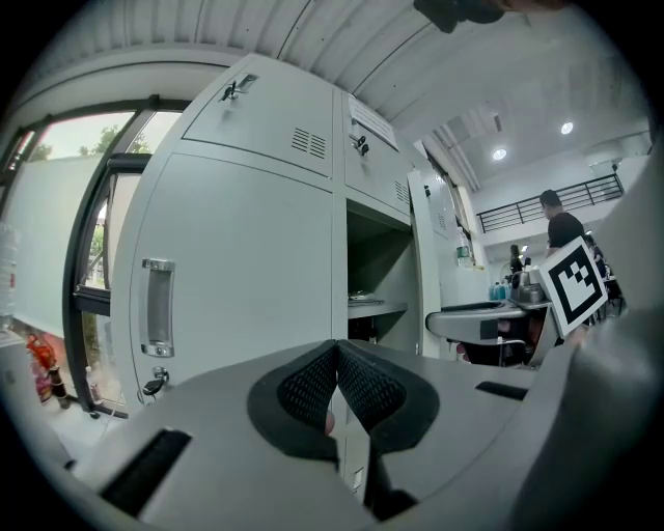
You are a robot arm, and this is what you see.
### Give me the depth of pixel column 261, row 343. [inches] A rough figure will do. Reply in plain English.
7 inches or so.

### Say which is nearer to the lens: pixel column 329, row 182 or pixel column 287, row 332. Reply in plain English.
Pixel column 287, row 332, I think.

### Estimate the distance from the camera to pixel column 409, row 284. [inches] A rough figure will do. Reply in plain English.
Estimated at 16 inches.

### What's the depth to pixel column 437, row 323 in inches? A rough figure will do. Reply in plain English.
6 inches from the camera.

